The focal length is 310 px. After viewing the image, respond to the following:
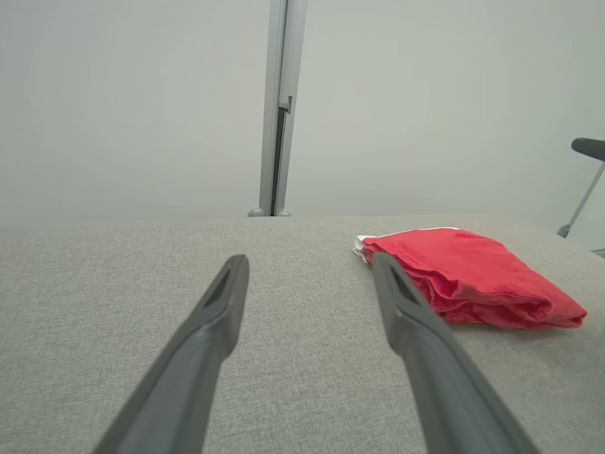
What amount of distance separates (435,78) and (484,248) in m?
0.558

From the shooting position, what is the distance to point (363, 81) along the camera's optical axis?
0.677m

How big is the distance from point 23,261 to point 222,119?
45.6cm

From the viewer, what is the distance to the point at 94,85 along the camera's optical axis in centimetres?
57.5

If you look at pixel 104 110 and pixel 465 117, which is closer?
pixel 104 110

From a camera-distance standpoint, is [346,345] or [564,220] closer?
[346,345]

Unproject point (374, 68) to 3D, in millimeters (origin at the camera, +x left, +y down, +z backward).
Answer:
(-157, -342, -669)

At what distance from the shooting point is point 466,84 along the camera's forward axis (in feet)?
2.394

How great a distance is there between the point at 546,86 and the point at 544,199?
0.381m

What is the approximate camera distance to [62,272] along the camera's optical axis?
28.6 centimetres

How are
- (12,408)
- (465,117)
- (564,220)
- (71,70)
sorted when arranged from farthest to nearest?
(564,220)
(465,117)
(71,70)
(12,408)

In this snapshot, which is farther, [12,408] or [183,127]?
[183,127]

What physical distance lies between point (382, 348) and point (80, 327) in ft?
0.754

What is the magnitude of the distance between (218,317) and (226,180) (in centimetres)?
67.6

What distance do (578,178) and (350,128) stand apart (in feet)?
2.800

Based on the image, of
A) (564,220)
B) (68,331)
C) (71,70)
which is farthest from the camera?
(564,220)

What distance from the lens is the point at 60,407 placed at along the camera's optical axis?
0.577 ft

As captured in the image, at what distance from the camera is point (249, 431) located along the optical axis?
176 mm

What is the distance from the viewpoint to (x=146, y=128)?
0.631m

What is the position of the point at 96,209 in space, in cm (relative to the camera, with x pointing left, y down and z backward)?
(43.8, -3.7, -67.6)

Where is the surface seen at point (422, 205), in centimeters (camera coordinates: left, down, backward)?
(-34.7, -6.1, -87.4)

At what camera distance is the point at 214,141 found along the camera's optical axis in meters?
0.676

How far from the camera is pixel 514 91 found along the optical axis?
0.764 meters
